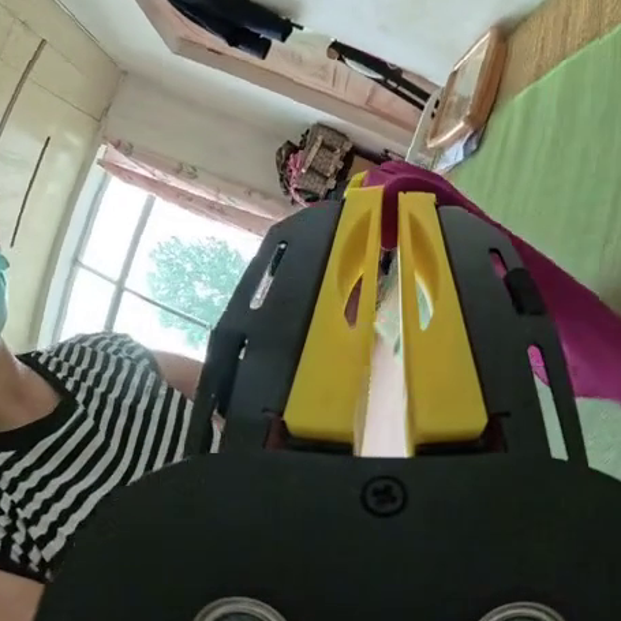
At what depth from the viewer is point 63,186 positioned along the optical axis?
3.518 m

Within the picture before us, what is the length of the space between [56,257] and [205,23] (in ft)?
11.585

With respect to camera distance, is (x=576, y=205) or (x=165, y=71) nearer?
(x=576, y=205)

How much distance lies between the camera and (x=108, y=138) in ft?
11.480

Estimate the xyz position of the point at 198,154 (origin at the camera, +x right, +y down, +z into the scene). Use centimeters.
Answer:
(-116.2, -147.6, 352.5)

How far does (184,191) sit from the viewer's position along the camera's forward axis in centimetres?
363.2

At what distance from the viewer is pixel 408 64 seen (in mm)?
1355

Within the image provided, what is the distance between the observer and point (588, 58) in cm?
47.2

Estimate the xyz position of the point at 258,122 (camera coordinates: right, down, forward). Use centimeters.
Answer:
(-53.4, -171.5, 326.1)

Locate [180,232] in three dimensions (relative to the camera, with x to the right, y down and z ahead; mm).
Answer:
(-1406, -769, 3961)

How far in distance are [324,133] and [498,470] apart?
2964mm

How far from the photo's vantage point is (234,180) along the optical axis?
356.8 centimetres

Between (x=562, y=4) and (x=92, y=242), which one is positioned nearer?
(x=562, y=4)

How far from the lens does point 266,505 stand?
0.055 meters

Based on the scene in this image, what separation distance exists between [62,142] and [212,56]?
1971 millimetres

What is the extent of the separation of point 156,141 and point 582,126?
12.827ft

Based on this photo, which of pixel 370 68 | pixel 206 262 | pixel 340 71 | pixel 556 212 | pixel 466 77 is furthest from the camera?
pixel 206 262

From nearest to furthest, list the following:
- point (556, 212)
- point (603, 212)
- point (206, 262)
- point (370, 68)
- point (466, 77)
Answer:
point (603, 212), point (556, 212), point (466, 77), point (370, 68), point (206, 262)

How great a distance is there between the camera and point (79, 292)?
4.230 m

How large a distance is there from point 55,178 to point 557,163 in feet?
14.034

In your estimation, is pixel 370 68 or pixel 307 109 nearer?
pixel 370 68

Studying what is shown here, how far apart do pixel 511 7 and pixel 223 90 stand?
262.0 centimetres

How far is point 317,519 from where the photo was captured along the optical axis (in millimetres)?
53
